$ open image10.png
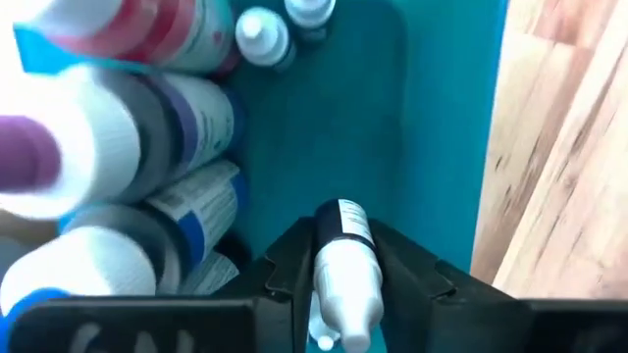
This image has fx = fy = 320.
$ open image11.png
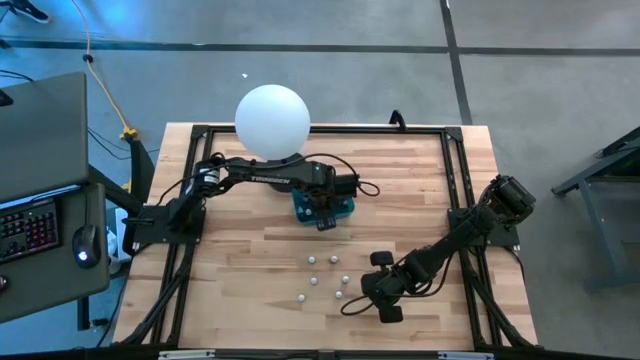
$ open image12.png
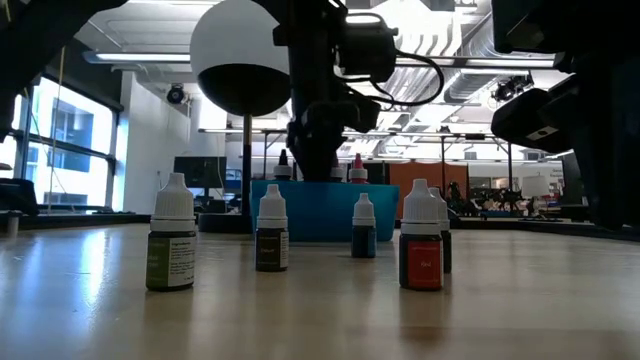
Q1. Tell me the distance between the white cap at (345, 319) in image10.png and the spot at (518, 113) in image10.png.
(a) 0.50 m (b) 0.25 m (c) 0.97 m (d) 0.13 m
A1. (d) 0.13 m

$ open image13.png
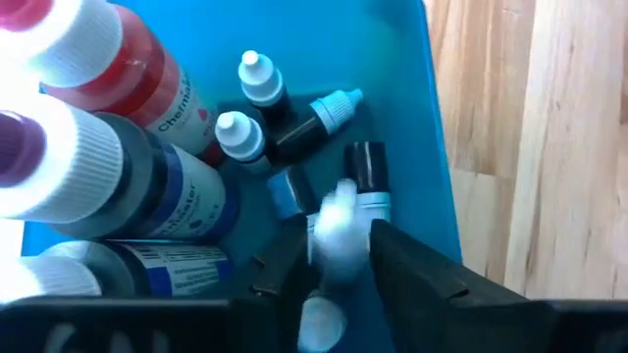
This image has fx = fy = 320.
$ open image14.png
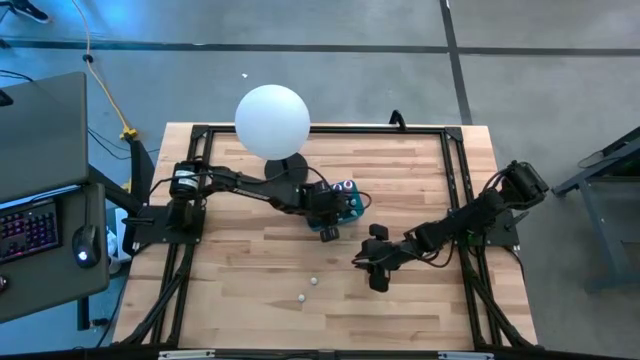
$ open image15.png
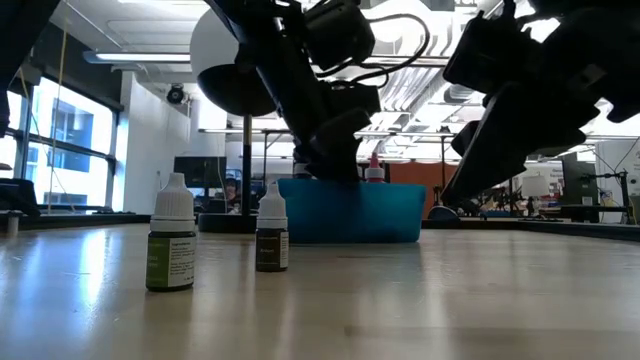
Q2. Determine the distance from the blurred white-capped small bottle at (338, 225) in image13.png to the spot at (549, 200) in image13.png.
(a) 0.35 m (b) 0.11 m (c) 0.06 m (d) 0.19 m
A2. (b) 0.11 m

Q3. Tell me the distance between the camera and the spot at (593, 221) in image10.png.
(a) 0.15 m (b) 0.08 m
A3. (a) 0.15 m

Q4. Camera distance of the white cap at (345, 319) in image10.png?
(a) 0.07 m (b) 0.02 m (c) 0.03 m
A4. (a) 0.07 m

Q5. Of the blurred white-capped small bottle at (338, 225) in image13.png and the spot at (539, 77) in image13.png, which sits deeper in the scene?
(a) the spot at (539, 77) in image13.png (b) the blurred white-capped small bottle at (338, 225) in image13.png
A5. (a) the spot at (539, 77) in image13.png

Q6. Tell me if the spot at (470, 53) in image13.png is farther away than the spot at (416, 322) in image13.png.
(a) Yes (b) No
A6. (a) Yes

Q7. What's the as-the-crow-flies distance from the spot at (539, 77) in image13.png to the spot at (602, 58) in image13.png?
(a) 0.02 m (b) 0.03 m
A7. (b) 0.03 m

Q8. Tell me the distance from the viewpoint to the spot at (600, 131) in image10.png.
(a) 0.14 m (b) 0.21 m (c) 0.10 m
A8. (a) 0.14 m

